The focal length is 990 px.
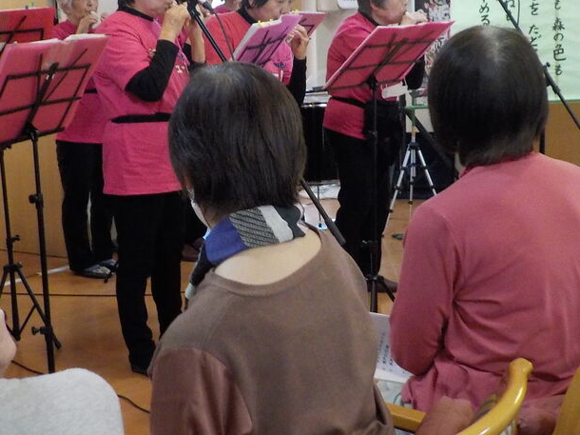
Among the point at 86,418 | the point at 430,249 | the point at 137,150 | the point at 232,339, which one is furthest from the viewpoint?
the point at 137,150

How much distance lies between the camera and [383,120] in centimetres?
386

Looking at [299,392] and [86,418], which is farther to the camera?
[299,392]

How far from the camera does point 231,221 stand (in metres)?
1.36

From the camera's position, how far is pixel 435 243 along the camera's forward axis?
1680mm

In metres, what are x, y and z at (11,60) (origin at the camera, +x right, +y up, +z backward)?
(-0.75, 0.42, -2.62)

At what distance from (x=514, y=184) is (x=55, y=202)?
3789mm

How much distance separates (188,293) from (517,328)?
1.91ft

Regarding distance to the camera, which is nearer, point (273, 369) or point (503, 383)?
point (273, 369)

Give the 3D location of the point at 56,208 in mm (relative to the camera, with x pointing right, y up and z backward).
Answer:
(-1227, 45, -5144)

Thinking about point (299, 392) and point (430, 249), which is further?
point (430, 249)

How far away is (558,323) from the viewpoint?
1697 mm

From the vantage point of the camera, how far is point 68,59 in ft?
9.38

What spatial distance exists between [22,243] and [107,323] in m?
1.41

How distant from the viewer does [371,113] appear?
378 centimetres

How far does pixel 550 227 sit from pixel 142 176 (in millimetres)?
1691

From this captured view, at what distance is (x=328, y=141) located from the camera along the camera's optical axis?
163 inches

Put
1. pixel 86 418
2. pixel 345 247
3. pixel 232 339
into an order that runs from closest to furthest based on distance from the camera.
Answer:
pixel 86 418
pixel 232 339
pixel 345 247

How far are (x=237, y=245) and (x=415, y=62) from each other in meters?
2.66

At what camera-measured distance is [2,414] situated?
0.83 metres

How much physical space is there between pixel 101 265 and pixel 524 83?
3459 millimetres

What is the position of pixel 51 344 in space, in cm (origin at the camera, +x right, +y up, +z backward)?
(-76, -41, -313)

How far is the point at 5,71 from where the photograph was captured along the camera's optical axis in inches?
103
